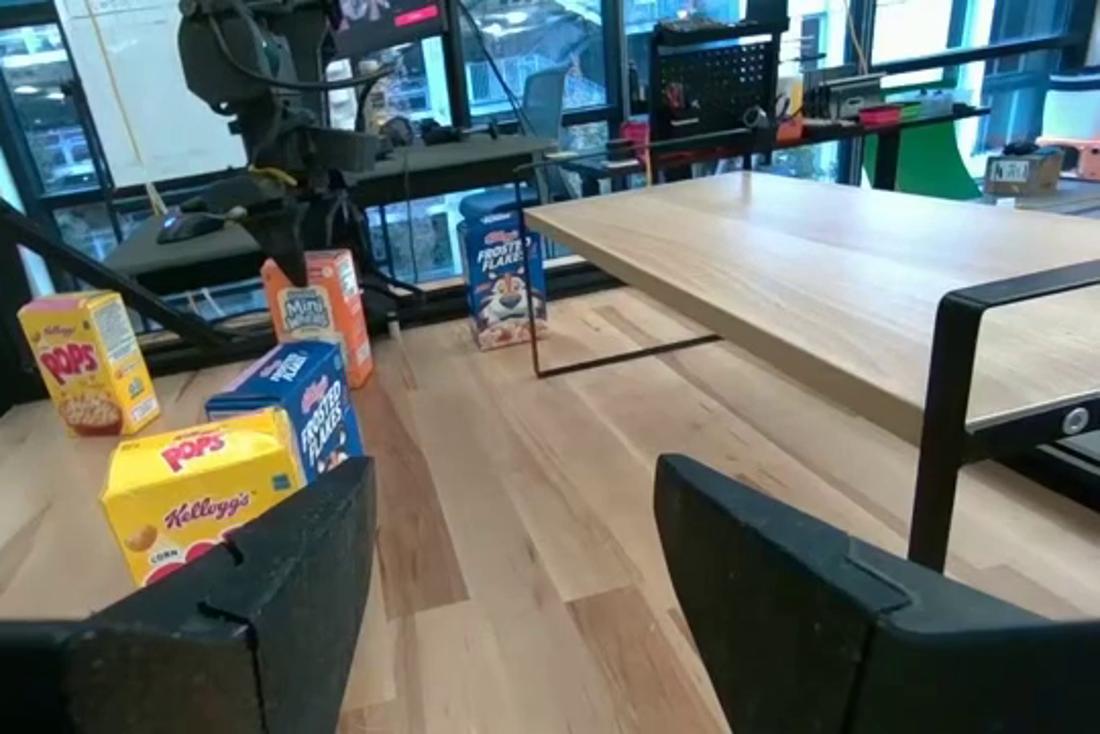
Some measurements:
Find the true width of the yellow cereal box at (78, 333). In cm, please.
8.4 cm, roughly.

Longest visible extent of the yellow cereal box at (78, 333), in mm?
It measures roughly 127 mm.

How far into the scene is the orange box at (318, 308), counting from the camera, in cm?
It's 58.6 cm away.

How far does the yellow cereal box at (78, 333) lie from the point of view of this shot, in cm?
The camera is 55.0 cm from the yellow cereal box at (78, 333).

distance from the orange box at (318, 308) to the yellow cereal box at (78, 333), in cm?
~20.0 cm

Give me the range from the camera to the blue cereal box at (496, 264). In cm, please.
Looks like 64.2 cm.

